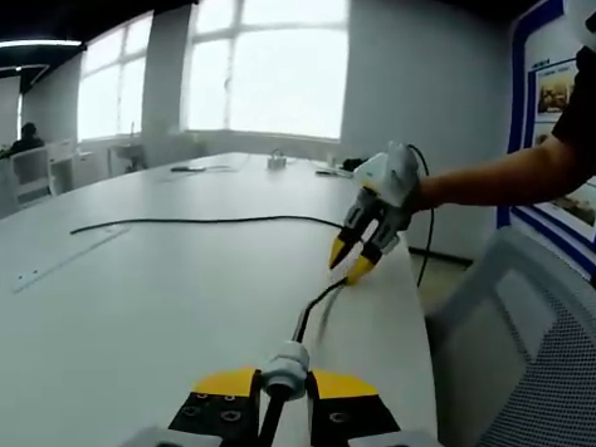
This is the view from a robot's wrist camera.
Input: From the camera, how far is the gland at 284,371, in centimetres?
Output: 10.8 centimetres
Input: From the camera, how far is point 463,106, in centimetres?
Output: 185.0 centimetres
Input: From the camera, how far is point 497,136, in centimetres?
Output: 181.5 centimetres
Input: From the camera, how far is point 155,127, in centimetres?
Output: 269.4 centimetres
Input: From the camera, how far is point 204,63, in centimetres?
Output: 242.7 centimetres
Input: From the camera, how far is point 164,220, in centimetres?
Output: 54.9 centimetres
